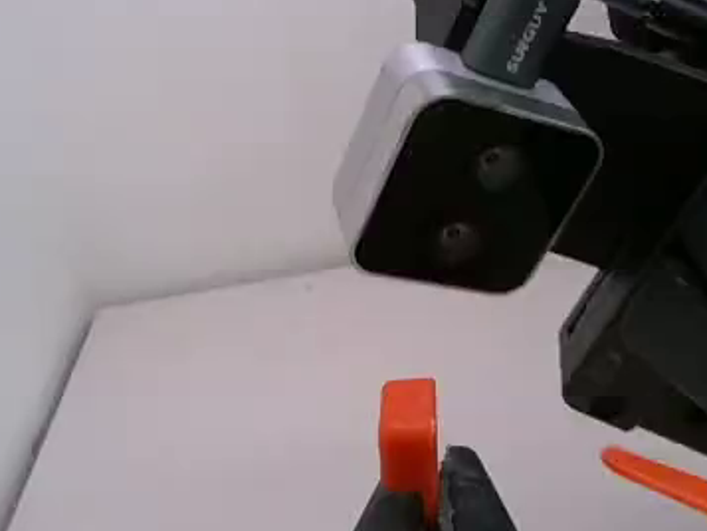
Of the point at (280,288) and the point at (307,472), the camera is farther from the point at (280,288).
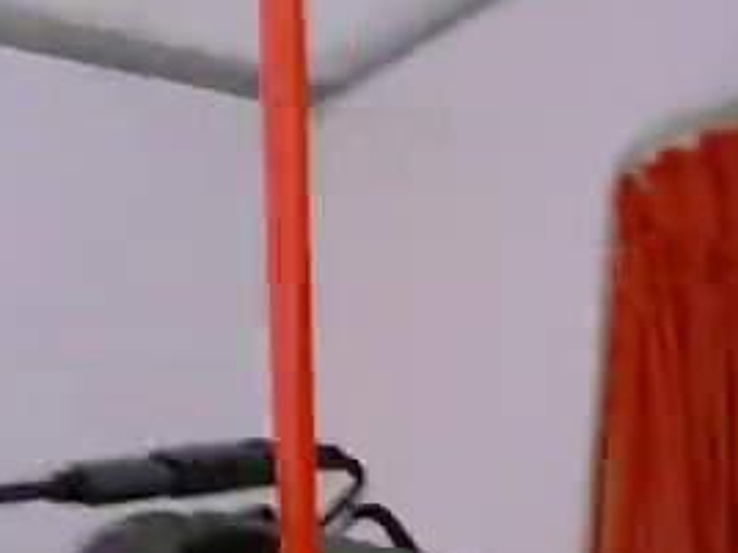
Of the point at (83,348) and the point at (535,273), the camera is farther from the point at (83,348).
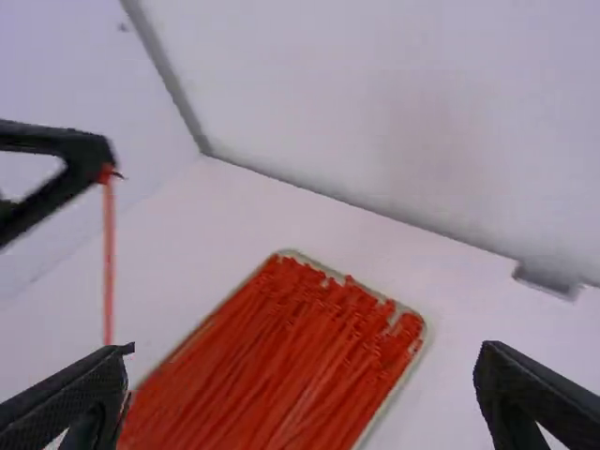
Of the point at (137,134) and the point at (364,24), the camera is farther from the point at (137,134).
